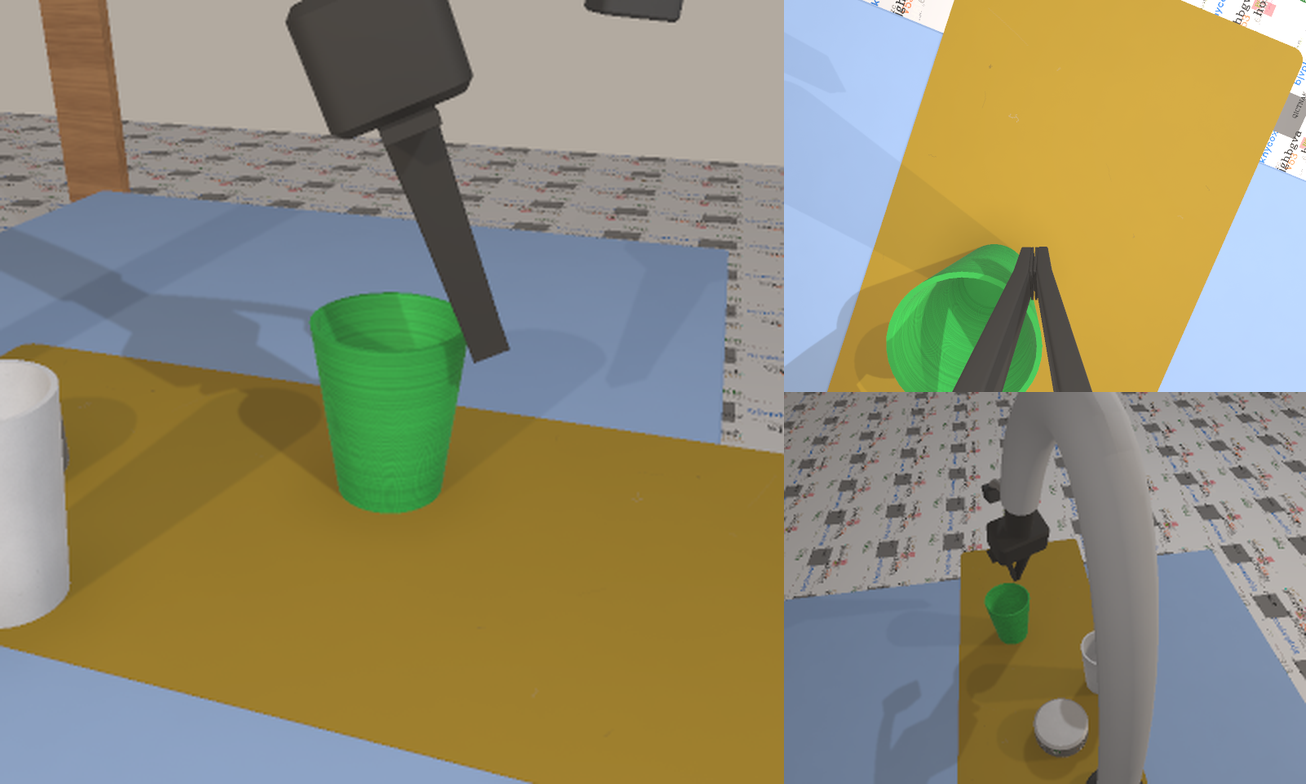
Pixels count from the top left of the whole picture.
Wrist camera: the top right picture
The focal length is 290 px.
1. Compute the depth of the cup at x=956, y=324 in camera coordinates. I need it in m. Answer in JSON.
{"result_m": 0.210}
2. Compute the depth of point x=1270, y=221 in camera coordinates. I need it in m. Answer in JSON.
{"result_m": 0.246}
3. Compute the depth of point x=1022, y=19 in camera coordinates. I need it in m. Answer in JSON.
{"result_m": 0.227}
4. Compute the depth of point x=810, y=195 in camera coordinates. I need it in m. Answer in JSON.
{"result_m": 0.239}
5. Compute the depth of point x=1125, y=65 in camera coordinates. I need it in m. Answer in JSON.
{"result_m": 0.231}
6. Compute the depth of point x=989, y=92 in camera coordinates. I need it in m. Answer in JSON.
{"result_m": 0.232}
